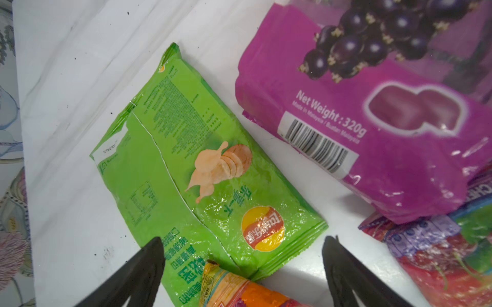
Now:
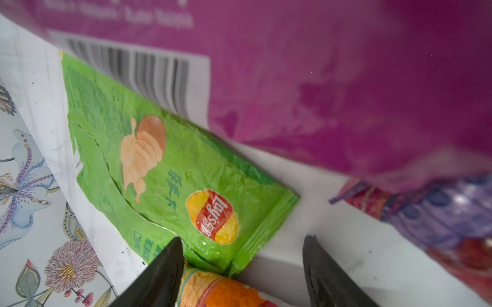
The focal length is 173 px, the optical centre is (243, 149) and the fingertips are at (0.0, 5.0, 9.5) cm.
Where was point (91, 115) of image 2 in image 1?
[165, 119]
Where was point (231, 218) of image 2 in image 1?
[279, 231]
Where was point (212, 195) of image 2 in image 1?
[271, 211]
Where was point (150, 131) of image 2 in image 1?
[239, 154]
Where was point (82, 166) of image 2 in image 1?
[113, 153]
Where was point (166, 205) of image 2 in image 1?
[222, 211]
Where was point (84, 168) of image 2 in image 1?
[116, 156]
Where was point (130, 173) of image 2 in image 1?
[202, 178]
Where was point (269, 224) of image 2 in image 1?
[303, 241]
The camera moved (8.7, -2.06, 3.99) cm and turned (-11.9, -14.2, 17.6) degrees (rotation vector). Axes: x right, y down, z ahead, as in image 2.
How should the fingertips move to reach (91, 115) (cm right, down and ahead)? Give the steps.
In image 1: (165, 119)
Lens distortion: small
With the camera's turn undone = (165, 119) rotated by (11.9, 14.2, -17.6) degrees = (199, 103)
Disparity in x = 199 - 91 = 108 px
Pixels from centre = 199 - 243 = -44 px
Depth = (focal length * move right - pixels from centre * move ahead) / disparity = (173 * 8.7 - (-44) * 3.99) / 108 = (1505.1 - (-175.56)) / 108 = 1680.66 / 108 = 15.6 cm
Right of the camera: about -13.7 cm
Down from the camera: about -2.9 cm
Offset = (right, down, depth) - fingertips = (-13.7, -2.9, 15.6) - (0.0, 5.0, 9.5) = (-13.7, -7.9, 6.1) cm
Is that point where the fingertips would close? no
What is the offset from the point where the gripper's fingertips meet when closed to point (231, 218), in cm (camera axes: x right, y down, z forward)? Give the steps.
In image 1: (279, 231)
Lens distortion: small
With the camera's turn undone = (279, 231) rotated by (11.9, 14.2, -17.6) degrees = (342, 175)
Disparity in x = 342 - 231 = 111 px
Pixels from centre = 342 - 243 = 99 px
Depth = (focal length * move right - pixels from centre * move ahead) / disparity = (173 * 8.7 - 99 * 3.99) / 111 = (1505.1 - 395.01) / 111 = 1110.09 / 111 = 10.0 cm
Right of the camera: about -0.7 cm
Down from the camera: about 3.8 cm
Offset = (right, down, depth) - fingertips = (-0.7, 3.8, 10.0) - (0.0, 5.0, 9.5) = (-0.7, -1.2, 0.5) cm
Is that point where the fingertips would close? maybe
